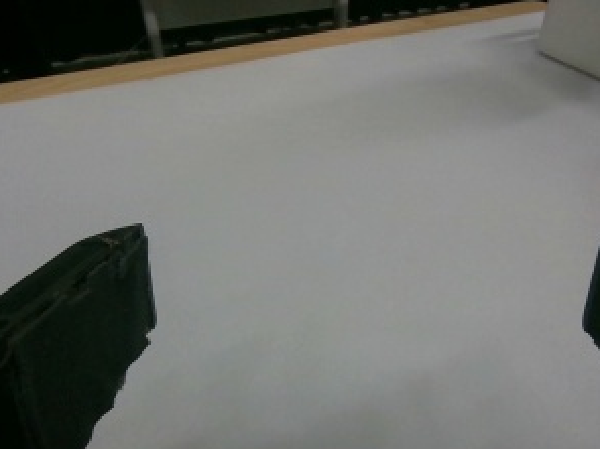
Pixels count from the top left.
Of the point at (249, 336) and the point at (424, 220), the shallower in depth is the point at (249, 336).
Along the camera's viewing axis, the point at (208, 151) is 0.307 metres out.
Ranking the point at (208, 27) and the point at (135, 441) by depth, the farther comes out as the point at (208, 27).
The distance of the point at (493, 419) from the point at (208, 27) is about 1.909 metres.
The distance from the camera to the point at (462, 435) is 0.159 metres.
